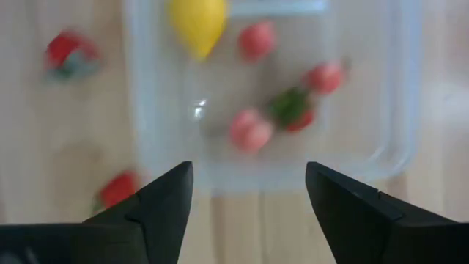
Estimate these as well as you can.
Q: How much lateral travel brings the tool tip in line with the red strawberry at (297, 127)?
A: Right 4.4cm
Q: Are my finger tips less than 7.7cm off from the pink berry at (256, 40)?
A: No
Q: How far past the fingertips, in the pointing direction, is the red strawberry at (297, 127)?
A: ~9.9cm
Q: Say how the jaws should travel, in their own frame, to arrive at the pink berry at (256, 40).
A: Right 0.9cm, up 5.7cm, forward 12.0cm
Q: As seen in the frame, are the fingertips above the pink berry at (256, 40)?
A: No
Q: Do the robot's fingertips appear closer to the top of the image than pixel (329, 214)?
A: Yes
